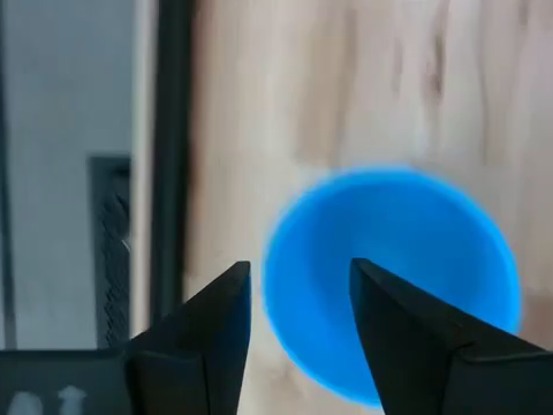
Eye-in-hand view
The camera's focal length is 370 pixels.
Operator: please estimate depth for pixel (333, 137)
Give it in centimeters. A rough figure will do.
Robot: 22 cm or so.
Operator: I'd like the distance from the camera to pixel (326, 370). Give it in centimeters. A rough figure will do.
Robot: Pixel (326, 370) sits about 14 cm away.
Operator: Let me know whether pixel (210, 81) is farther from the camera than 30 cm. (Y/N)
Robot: N
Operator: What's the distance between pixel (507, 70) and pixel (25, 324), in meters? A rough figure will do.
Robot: I'd say 1.90 m.
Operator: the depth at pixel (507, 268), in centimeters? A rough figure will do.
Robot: Estimated at 12 cm.
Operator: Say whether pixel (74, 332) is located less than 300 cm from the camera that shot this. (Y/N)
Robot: Y
